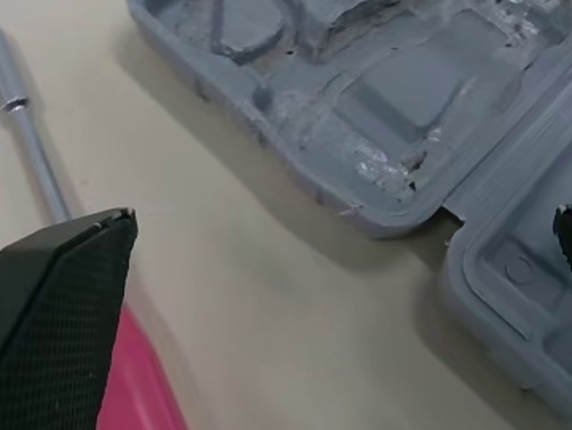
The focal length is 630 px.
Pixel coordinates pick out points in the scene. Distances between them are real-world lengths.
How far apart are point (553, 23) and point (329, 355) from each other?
14.9cm

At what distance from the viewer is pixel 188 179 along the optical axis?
204 mm

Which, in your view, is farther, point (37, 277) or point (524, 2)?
point (524, 2)

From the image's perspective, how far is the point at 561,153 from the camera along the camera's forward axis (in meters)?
0.19

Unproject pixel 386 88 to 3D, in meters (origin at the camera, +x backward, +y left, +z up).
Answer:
(-0.209, -0.034, 0.043)

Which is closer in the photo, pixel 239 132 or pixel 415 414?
pixel 415 414

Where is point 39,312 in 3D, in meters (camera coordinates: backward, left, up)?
(-0.068, 0.026, -0.010)

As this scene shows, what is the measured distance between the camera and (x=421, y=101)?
20.9 cm

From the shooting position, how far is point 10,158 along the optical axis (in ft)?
0.67

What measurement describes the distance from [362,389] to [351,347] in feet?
0.04

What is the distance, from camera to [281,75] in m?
0.21

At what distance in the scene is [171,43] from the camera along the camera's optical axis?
19.1cm

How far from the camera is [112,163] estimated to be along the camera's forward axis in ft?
0.67

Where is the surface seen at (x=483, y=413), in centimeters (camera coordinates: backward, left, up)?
(-18.1, -5.6, -5.6)

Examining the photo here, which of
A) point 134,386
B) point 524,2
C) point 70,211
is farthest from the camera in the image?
point 524,2

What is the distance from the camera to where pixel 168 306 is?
0.19 metres

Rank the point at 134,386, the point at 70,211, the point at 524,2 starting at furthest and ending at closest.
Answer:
1. the point at 524,2
2. the point at 70,211
3. the point at 134,386

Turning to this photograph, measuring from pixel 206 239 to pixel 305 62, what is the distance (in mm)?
69

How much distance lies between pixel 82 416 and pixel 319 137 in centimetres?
13.8

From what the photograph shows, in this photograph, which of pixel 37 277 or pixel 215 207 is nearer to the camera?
pixel 37 277

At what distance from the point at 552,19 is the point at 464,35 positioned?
0.04 metres

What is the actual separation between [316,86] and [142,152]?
0.06 metres

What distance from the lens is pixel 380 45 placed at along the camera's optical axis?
0.22 metres
